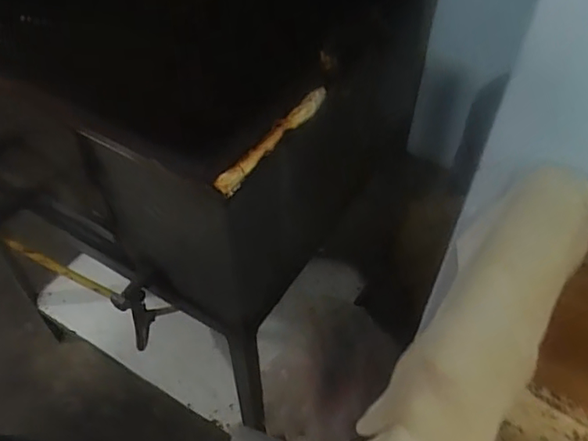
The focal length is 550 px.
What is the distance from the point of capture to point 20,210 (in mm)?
841

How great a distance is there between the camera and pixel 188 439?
1.125 meters

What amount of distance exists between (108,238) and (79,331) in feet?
1.962

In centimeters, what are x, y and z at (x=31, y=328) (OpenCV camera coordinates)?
(-71.5, 29.5, 147.3)

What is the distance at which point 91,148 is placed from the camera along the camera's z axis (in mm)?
599

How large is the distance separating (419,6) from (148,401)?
3.046ft

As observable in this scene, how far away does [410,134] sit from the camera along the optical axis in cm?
185.2

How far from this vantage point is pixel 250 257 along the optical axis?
64.1cm

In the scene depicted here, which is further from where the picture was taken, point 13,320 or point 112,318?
point 13,320

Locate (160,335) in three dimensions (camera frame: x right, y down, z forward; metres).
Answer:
(-0.291, 0.250, 1.193)

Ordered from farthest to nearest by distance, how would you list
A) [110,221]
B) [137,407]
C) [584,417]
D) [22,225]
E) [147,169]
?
[137,407] > [22,225] > [110,221] > [147,169] > [584,417]

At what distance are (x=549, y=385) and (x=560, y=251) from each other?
21.1 centimetres

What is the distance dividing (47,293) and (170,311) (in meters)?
0.321

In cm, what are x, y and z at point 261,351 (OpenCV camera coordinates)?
(-6.6, 26.2, 110.7)

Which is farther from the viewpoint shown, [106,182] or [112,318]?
[112,318]

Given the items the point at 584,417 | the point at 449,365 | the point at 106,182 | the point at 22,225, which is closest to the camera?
the point at 449,365

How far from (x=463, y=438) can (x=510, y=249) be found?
121 millimetres

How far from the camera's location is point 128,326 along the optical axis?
124.4cm

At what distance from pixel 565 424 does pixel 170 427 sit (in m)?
0.872

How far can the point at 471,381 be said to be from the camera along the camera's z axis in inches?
10.23

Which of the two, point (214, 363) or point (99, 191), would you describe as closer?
point (99, 191)

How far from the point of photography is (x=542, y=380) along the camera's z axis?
18.78 inches

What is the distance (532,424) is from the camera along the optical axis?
0.465 meters
